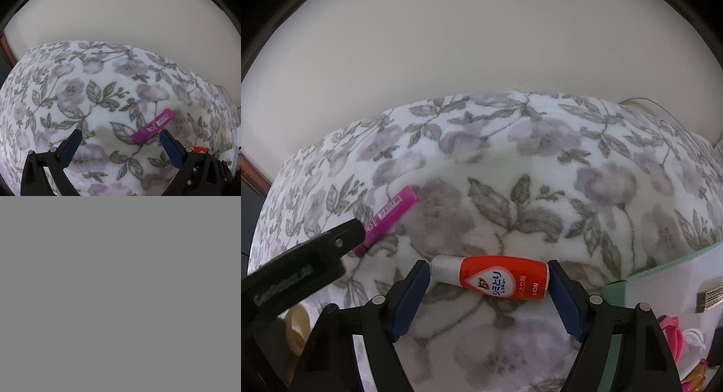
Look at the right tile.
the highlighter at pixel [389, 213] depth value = 0.143m.
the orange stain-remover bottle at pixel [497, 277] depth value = 0.100m.
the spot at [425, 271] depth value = 0.105m.
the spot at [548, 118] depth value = 0.182m.
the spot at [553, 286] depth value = 0.097m.
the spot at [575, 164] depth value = 0.150m.
